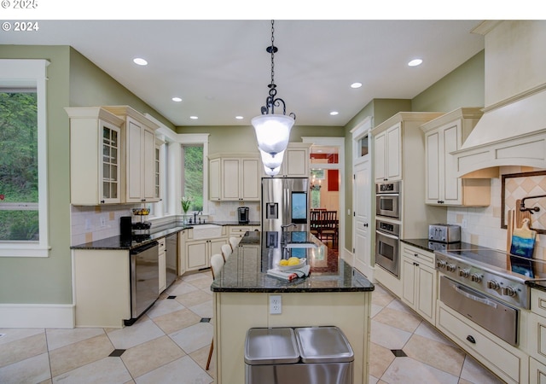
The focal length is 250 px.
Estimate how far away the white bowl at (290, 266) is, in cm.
179.1
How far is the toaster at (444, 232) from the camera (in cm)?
296.7
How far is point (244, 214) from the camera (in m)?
5.359
